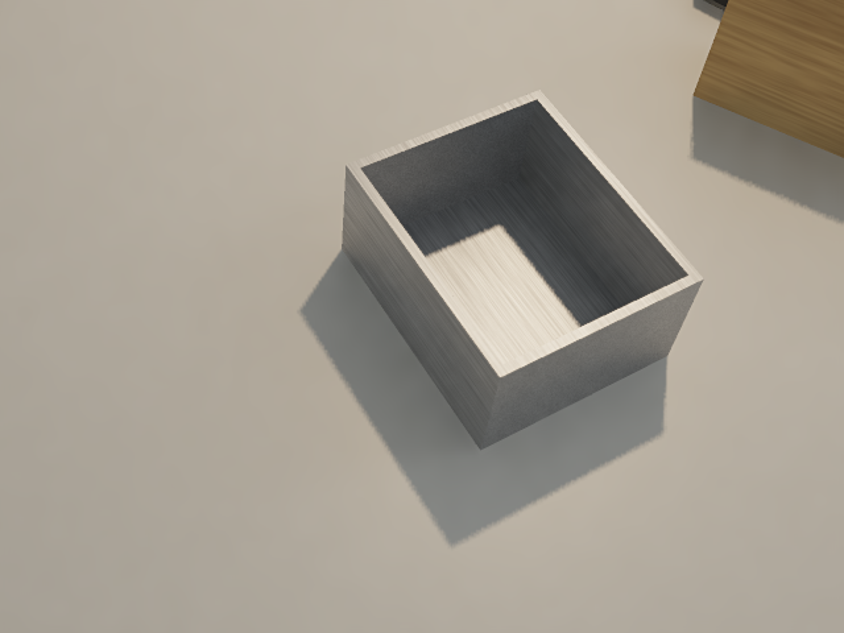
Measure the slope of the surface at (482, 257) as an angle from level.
0°

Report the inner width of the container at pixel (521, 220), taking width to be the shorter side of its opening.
6.7 cm

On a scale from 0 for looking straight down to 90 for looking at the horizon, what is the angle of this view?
35°

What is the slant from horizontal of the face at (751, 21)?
90°

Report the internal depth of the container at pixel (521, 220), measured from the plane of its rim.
3.9 cm

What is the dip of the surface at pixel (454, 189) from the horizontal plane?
90°

